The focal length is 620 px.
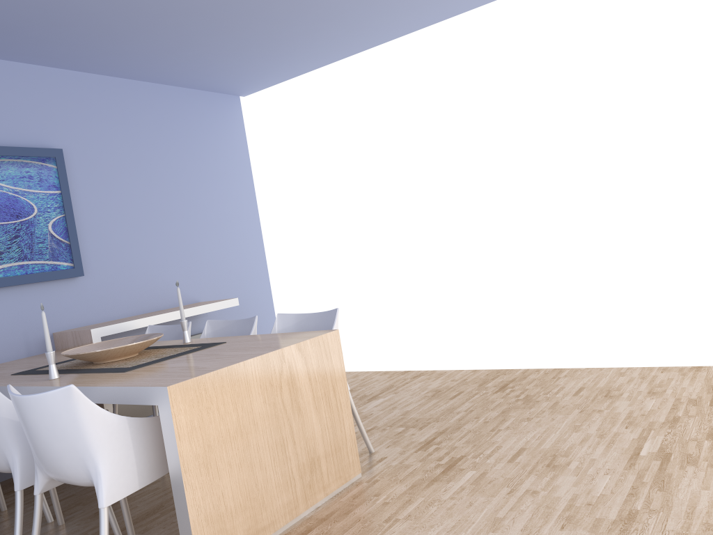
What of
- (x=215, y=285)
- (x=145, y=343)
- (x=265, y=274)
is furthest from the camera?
(x=265, y=274)

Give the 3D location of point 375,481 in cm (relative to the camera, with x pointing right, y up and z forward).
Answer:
(9, -100, 288)

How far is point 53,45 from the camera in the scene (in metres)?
4.02

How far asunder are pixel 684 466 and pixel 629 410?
0.80 m

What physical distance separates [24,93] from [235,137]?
6.40 ft

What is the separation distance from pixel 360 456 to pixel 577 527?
1327 mm

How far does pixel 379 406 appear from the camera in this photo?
4197mm

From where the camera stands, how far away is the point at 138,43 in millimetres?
4215

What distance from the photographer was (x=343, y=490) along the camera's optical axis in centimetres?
284

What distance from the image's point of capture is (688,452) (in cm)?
265

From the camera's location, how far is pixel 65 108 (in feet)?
14.6

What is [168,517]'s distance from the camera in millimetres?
2833

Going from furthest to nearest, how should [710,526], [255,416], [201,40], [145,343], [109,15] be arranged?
[201,40] → [109,15] → [145,343] → [255,416] → [710,526]

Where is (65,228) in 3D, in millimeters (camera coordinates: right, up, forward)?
(-2015, 268, 4280)

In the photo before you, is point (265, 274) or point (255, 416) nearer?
point (255, 416)

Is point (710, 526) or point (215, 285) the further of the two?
point (215, 285)

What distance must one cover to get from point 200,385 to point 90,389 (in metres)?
0.50

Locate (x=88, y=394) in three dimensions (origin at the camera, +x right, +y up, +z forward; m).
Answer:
(-1.05, -0.50, 2.41)

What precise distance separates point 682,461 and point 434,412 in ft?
5.07

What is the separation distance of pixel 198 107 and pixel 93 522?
12.0ft

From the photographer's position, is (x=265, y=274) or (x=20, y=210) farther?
(x=265, y=274)

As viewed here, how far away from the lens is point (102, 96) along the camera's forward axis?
4702 mm

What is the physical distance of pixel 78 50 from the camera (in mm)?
4169
